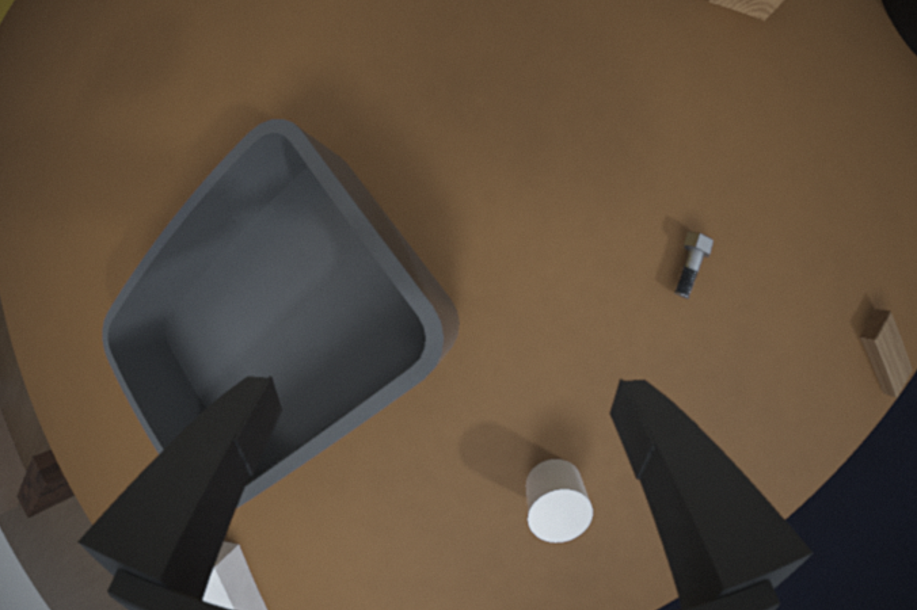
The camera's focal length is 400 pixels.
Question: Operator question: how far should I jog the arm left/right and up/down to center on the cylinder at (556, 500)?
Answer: Right: 4.5 centimetres and down: 7.7 centimetres

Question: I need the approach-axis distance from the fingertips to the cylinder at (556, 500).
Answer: 2.2 centimetres

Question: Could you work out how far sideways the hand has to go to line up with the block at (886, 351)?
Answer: Right: 25.3 centimetres

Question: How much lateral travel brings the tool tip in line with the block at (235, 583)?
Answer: Left: 13.6 centimetres

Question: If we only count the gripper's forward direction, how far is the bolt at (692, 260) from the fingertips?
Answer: 7.5 centimetres

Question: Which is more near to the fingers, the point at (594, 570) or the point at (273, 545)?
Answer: The point at (594, 570)

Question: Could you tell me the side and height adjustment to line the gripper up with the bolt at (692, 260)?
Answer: Right: 10.7 centimetres and up: 0.8 centimetres

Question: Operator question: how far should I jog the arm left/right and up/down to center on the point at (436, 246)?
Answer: Left: 0.6 centimetres and up: 0.3 centimetres

